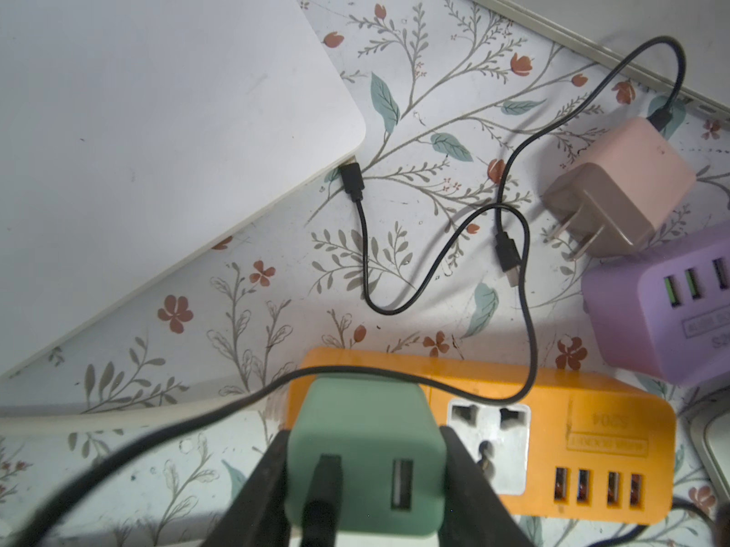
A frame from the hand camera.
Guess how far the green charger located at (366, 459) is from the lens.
roughly 76 millimeters

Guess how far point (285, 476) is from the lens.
roughly 79 millimeters

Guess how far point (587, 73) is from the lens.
roughly 145 millimeters

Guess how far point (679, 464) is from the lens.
roughly 142 millimeters

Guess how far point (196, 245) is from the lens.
roughly 132 millimeters

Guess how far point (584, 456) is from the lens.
roughly 115 millimeters

